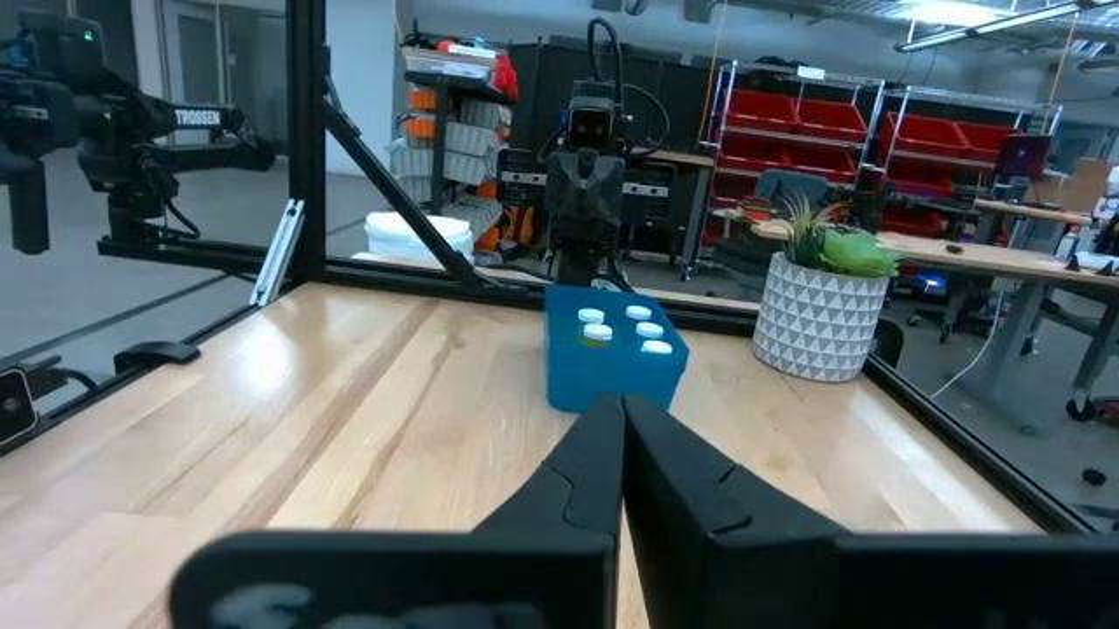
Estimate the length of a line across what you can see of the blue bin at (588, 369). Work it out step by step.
True size ≈ 12.8 cm
Edge pixels: (546, 348), (688, 348)
Size in the image = 688 - 546 = 142 px
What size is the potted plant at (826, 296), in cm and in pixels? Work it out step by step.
True size ≈ 16.9 cm
Edge pixels: (808, 378), (841, 231)
Size in the image = sqrt((841 - 808)^2 + (378 - 231)^2) = 151 px
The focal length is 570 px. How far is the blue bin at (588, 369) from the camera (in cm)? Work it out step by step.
Depth = focal length * true size / size in the image = 570 * 12.8 / 142 = 51.4 cm
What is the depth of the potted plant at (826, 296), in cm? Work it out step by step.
Depth = focal length * true size / size in the image = 570 * 16.9 / 151 = 63.8 cm
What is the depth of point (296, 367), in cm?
51.5
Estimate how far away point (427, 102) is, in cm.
278.4
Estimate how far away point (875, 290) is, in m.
0.611
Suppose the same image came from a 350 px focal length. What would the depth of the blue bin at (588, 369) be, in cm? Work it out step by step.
Depth = focal length * true size / size in the image = 350 * 12.8 / 142 = 31.5 cm
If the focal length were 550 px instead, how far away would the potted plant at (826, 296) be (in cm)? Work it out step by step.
Depth = focal length * true size / size in the image = 550 * 16.9 / 151 = 61.6 cm
